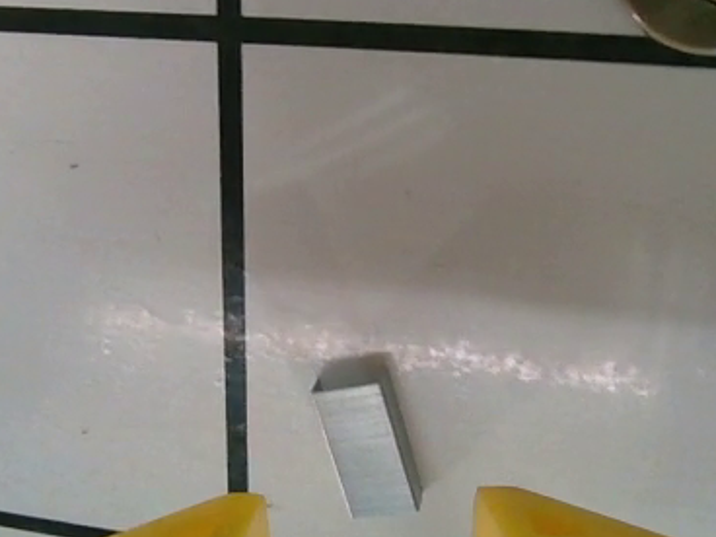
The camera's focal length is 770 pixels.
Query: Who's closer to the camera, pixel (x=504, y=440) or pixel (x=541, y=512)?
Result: pixel (x=541, y=512)
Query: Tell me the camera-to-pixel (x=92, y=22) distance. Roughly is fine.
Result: 12 centimetres
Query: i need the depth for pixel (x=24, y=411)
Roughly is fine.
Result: 15 centimetres
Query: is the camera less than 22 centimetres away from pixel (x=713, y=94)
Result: yes
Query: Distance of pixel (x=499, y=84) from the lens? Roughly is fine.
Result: 11 centimetres
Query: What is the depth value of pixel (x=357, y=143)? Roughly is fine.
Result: 12 centimetres
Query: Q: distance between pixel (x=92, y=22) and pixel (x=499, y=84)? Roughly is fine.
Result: 6 centimetres
